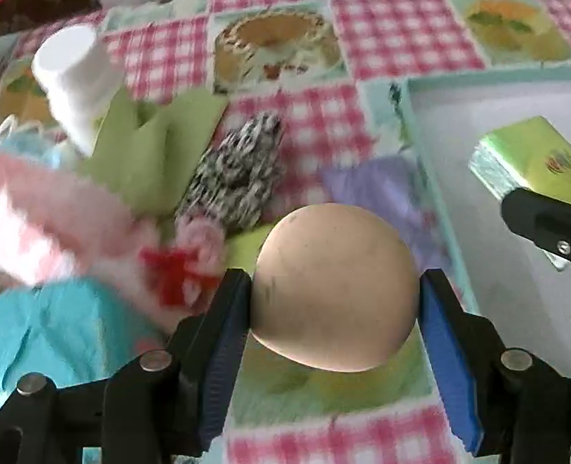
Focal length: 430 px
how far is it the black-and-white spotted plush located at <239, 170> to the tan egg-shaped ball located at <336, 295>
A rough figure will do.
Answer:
172mm
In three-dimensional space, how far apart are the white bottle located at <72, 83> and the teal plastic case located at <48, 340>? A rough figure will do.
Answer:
162mm
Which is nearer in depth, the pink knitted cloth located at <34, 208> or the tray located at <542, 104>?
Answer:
The pink knitted cloth
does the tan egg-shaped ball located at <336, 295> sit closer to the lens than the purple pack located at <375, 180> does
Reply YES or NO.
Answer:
YES
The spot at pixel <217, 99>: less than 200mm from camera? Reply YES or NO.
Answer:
NO
